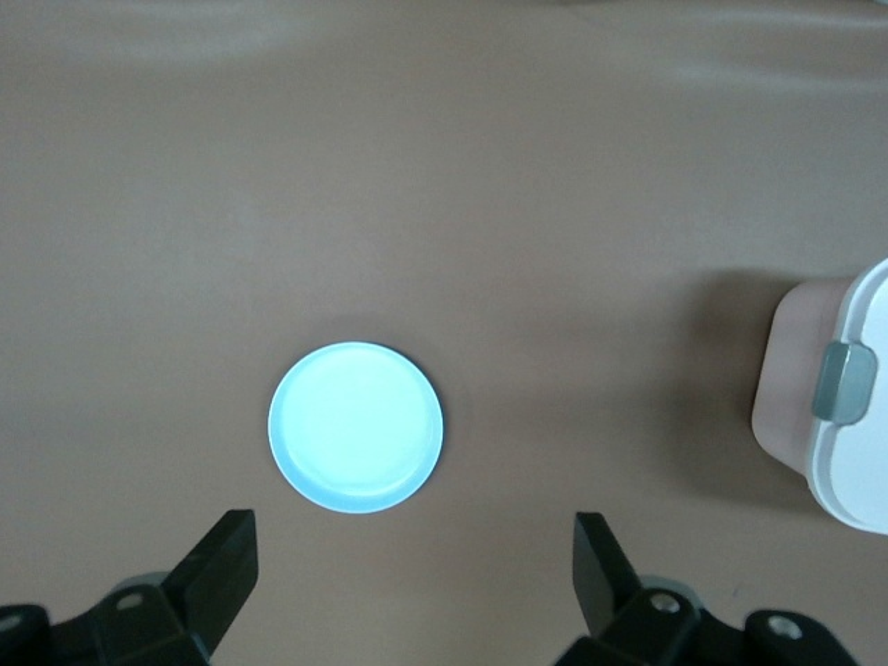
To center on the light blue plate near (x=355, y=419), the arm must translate left.
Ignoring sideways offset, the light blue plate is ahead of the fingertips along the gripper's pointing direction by 42.0cm.
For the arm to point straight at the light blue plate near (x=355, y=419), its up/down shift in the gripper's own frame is 6.3cm down.
